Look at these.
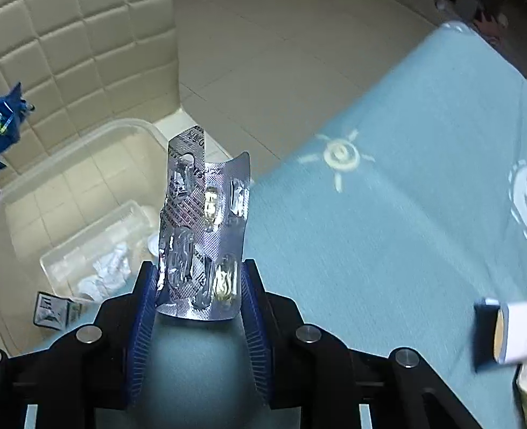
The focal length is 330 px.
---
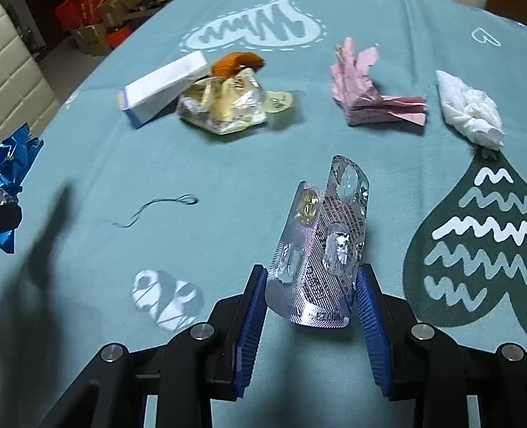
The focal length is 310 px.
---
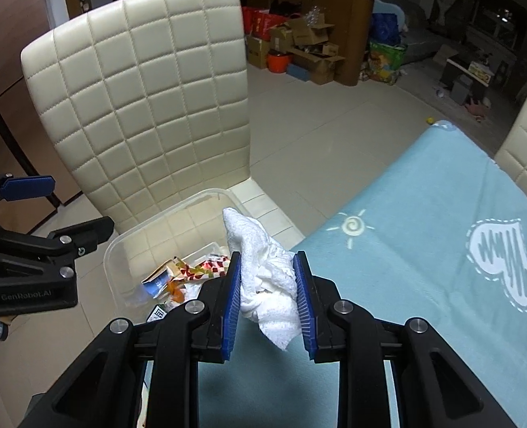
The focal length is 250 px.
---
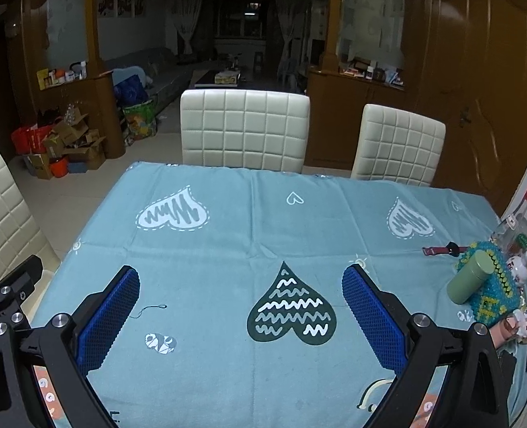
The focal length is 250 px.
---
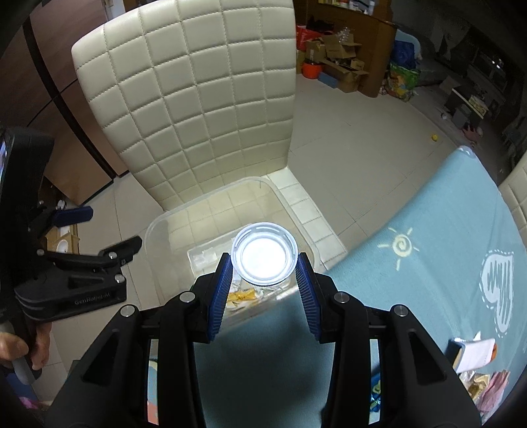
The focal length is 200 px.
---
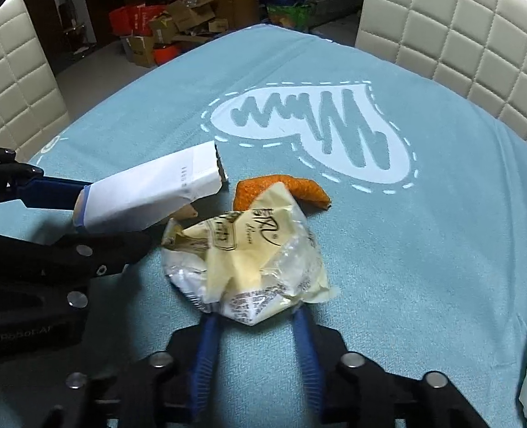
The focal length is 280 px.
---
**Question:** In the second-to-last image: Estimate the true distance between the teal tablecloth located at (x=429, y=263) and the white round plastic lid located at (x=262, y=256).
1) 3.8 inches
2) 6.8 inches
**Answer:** 2

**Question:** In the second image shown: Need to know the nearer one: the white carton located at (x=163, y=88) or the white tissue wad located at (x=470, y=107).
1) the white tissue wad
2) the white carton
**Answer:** 1

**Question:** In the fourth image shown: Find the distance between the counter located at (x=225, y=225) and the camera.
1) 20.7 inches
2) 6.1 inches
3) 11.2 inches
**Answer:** 1

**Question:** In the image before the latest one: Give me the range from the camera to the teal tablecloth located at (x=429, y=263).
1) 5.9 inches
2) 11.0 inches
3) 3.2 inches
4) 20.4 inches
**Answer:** 1

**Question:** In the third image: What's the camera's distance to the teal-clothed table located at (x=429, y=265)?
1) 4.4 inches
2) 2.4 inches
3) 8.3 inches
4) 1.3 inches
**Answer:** 3

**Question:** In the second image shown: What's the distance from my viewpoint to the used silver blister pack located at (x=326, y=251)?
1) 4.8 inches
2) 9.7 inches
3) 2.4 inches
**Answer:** 1

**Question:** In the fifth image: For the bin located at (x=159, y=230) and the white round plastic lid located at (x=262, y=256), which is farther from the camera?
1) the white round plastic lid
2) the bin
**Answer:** 2

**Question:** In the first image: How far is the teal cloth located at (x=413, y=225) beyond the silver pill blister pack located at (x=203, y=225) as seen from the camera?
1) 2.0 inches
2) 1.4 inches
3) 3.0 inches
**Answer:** 1

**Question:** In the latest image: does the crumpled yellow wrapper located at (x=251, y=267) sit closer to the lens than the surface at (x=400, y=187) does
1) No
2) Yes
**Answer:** 2

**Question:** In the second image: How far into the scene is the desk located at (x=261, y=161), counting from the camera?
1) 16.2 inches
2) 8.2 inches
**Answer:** 2

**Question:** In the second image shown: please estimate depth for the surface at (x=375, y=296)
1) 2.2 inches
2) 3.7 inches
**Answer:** 2

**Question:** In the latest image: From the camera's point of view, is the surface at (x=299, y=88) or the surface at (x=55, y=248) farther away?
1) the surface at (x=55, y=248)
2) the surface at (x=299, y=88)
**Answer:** 2

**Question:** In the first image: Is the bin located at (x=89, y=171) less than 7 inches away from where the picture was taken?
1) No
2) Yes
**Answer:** 1

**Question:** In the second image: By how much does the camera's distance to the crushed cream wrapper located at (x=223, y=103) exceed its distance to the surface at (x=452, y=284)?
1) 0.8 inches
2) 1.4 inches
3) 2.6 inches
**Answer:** 3

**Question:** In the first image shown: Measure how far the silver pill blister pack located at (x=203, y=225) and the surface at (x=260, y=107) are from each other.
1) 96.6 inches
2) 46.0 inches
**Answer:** 2

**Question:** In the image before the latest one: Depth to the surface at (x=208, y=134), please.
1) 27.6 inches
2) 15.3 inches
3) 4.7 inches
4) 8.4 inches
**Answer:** 2

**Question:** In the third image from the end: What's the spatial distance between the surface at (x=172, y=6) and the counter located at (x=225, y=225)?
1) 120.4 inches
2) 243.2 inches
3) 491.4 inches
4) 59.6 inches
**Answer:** 2

